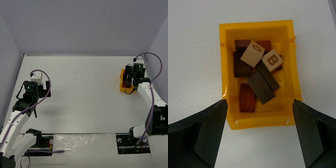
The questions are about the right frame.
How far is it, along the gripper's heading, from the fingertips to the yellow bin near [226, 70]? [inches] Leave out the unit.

2.9

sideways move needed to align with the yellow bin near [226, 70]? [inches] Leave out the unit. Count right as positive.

-2.0

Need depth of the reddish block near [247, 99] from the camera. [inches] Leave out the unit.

10.2

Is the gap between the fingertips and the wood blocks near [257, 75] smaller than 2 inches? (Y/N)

N.

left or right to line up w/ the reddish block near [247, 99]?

left

